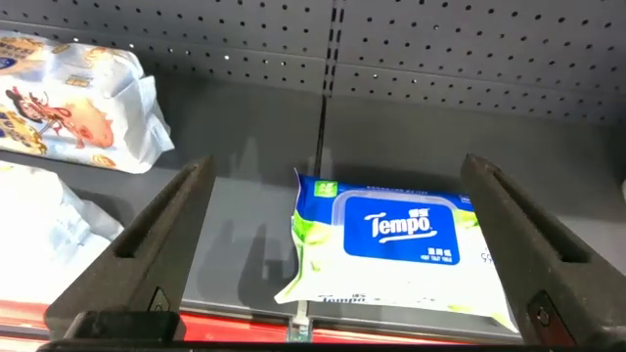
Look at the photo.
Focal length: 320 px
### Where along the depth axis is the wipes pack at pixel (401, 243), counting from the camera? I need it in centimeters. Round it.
27cm

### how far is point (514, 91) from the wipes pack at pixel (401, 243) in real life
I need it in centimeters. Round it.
30cm

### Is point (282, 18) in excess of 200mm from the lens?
yes

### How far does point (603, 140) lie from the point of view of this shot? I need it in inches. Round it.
17in

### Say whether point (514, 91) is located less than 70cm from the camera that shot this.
yes

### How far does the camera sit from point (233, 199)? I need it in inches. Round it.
14in

